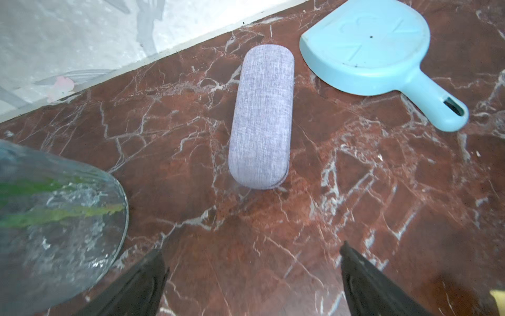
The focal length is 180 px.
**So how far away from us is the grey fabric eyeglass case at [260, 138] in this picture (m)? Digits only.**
0.173

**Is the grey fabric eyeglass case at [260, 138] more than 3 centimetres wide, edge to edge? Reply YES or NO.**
YES.

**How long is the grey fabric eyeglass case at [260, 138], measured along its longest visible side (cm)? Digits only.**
15.7

